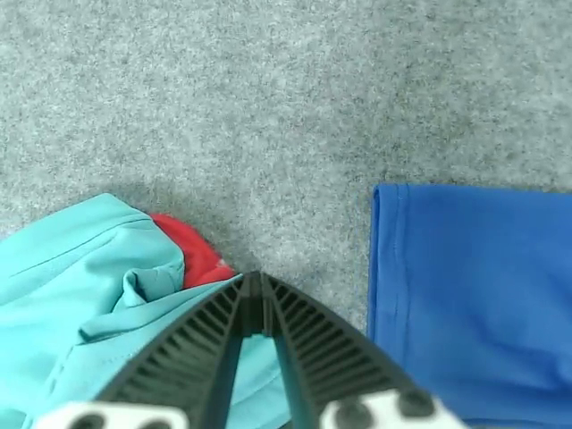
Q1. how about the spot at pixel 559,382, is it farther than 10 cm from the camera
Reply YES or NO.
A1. YES

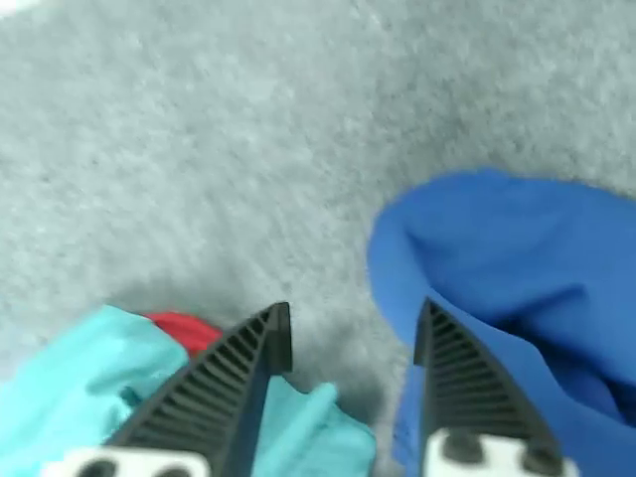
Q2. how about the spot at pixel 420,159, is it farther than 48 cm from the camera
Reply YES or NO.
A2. NO

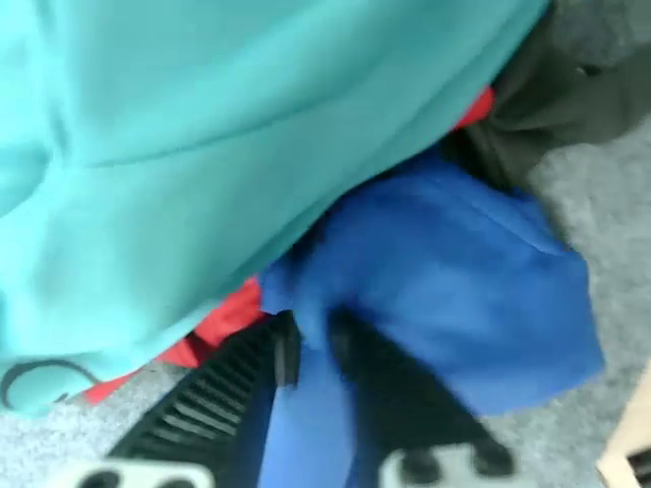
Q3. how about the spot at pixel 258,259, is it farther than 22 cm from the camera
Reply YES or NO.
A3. NO

